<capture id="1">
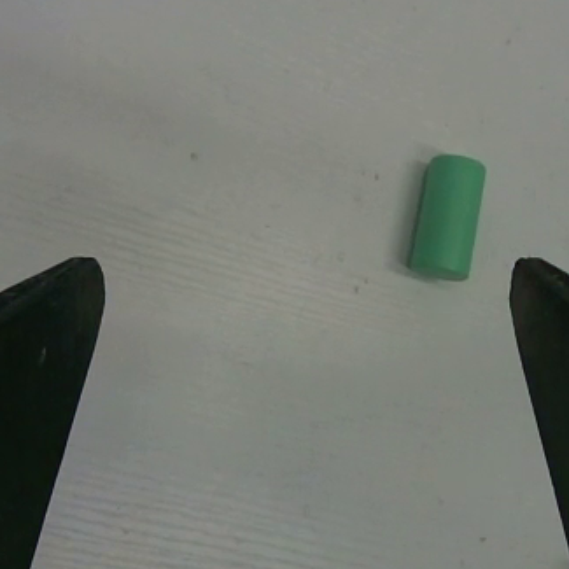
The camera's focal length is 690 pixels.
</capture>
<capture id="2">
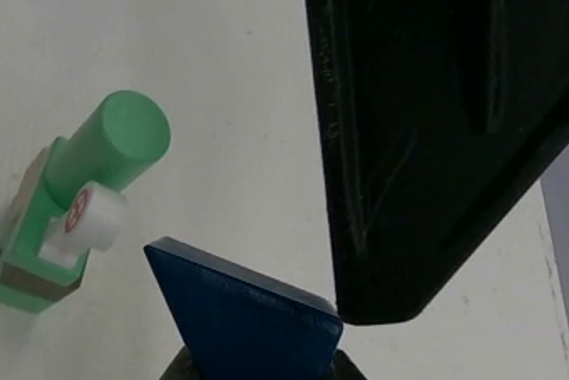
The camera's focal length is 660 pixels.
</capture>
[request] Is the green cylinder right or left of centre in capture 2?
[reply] left
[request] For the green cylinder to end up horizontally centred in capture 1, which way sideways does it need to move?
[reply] left
